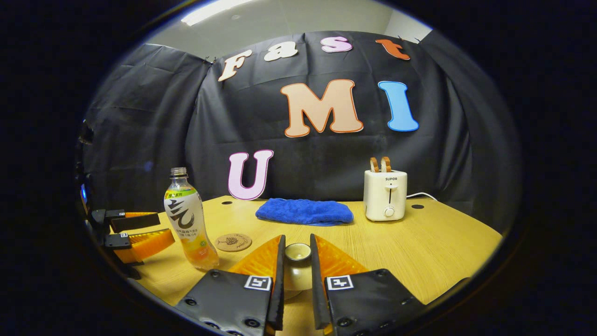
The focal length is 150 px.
Q1. Tell me how far into the scene the white toaster near x=385, y=194 sits, measured from the camera.
A1. 365 mm.

Q2. Tell me how far into the scene the blue cloth near x=305, y=211 sits, measured from the camera.
A2. 475 mm.

Q3. Tell me how far into the scene the spot at pixel x=332, y=106 sits, measured from the camera.
A3. 635 mm.

Q4. Tell me how far into the scene the bottle near x=188, y=220 sits, measured from the camera.
A4. 153 mm.

